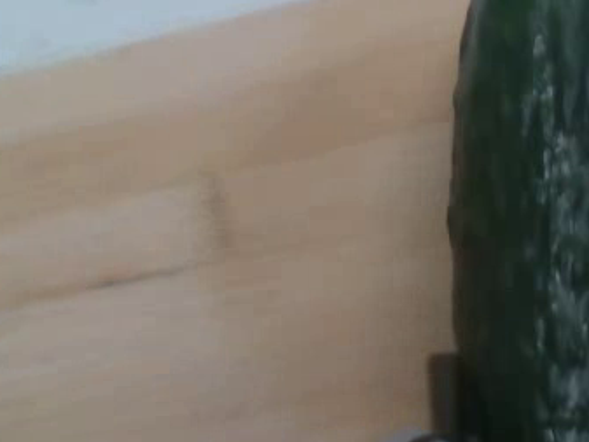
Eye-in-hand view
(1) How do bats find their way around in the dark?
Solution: Many bats use echolocation, making high-pitched calls and listening for the echoes.
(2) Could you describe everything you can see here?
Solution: A dark green, shiny cucumber runs down the right side, over a pale wooden surface. A bit of something whitish shows in the top left corner, and a small dark shape pokes in near the bottom beside the cucumber. The picture is a little blurry.
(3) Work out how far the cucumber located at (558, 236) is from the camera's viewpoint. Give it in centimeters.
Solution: 16.8 cm
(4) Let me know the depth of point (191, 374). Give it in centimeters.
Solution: 27.4 cm
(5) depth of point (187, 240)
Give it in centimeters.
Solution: 28.5 cm
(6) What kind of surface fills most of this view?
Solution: It's a light brown wooden surface, with visible seams between its strips.
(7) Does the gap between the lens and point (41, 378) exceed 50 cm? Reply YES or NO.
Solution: NO
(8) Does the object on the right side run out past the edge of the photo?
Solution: Yes, it does.
